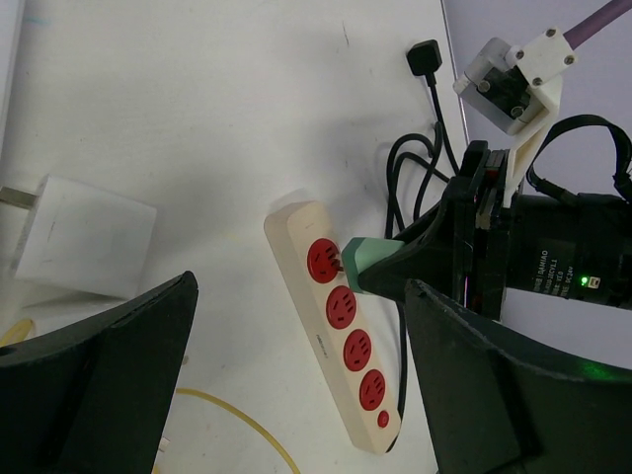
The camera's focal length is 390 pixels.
**Question:** Guess how far the point at column 543, row 22 is from the lens.
**Answer:** Roughly 540 mm from the viewpoint.

**Question:** Please determine whether the point at column 357, row 224 is closer to the camera than the point at column 577, row 359.
**Answer:** nope

**Question:** Identify whichever of the point at column 112, row 63 and the point at column 75, row 198 lies farther from the camera.
**Answer:** The point at column 112, row 63 sits farther back.

**Question:** Which is nearer to the camera, would you say: the point at column 475, row 417 or the point at column 253, row 248?
**Answer:** Looks like the point at column 475, row 417.

**Question:** Say how far the point at column 475, row 417 is from the point at column 75, row 198.
**Answer:** Straight line: 199 mm.

